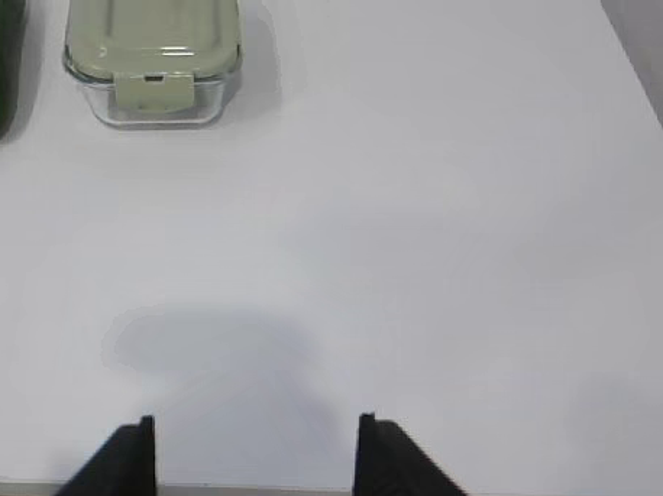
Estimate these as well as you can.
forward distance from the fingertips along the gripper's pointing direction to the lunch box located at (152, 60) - 34.1 cm.
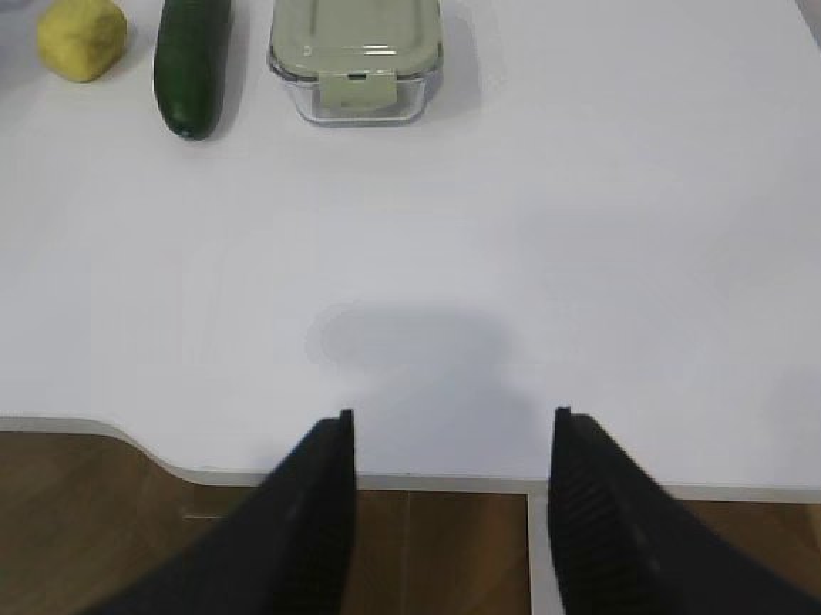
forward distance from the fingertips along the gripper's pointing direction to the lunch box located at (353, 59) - 34.2 cm.
